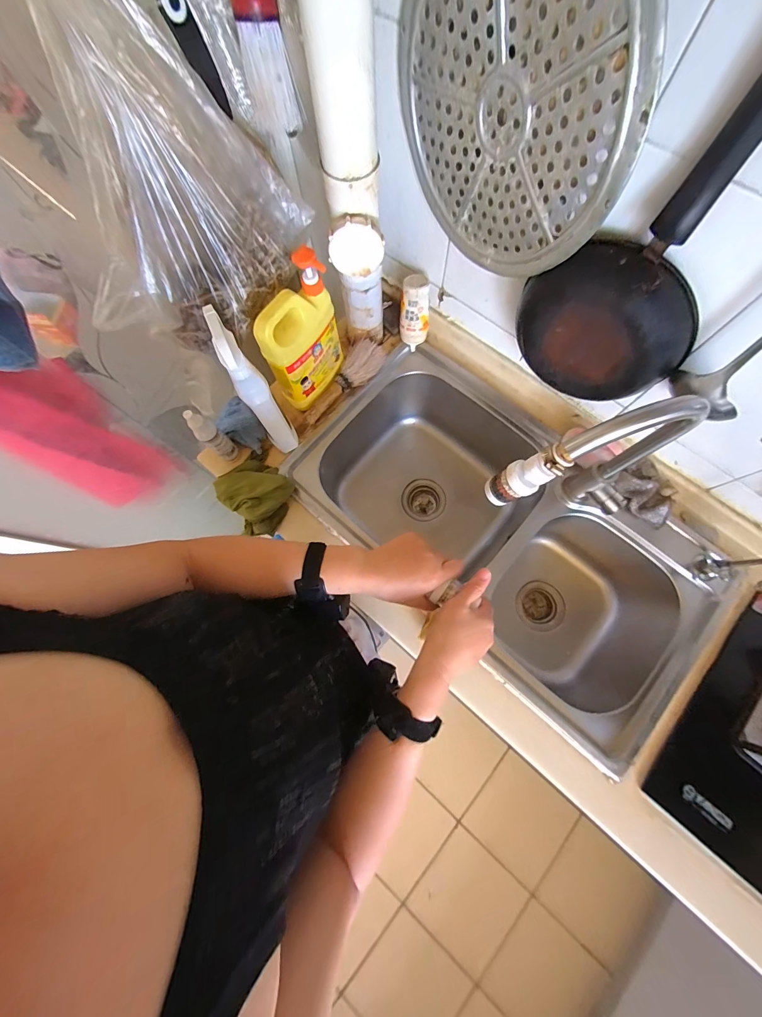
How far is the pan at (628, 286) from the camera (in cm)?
41.7
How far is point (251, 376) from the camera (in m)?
0.56
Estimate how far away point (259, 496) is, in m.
0.64
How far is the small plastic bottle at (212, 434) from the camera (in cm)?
63.0
